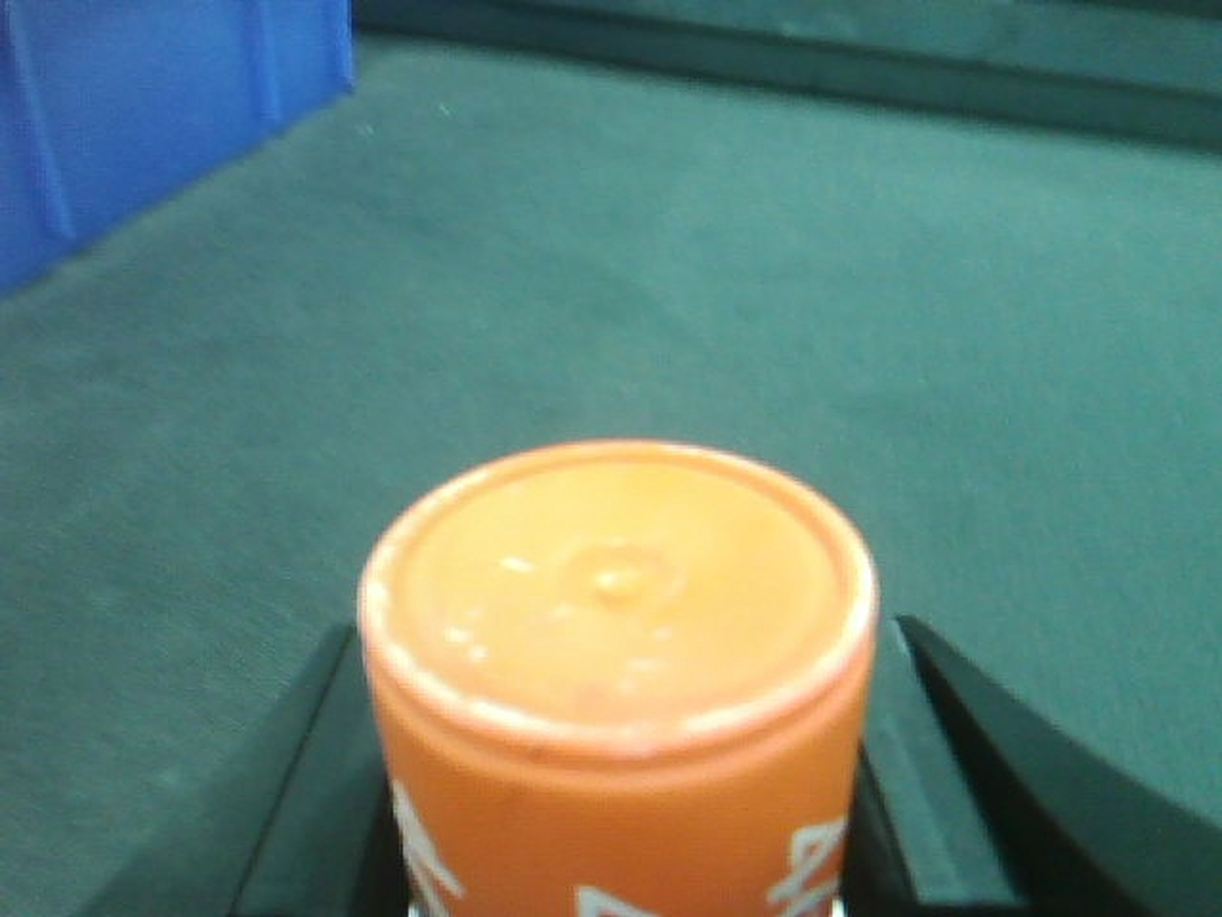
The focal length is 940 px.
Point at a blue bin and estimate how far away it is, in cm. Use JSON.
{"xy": [134, 115], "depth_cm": 48.8}
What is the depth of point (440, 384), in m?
0.403
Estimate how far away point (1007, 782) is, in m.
0.088
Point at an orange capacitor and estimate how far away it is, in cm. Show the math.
Location: (615, 677)
Edges: (369, 679), (869, 679)
Apparent span = 869 - 369 = 500 px
True span ≈ 3.9 cm
Depth = focal length · true span / apparent span = 940 · 3.9 / 500 = 7.3 cm
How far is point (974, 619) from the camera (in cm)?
31.5
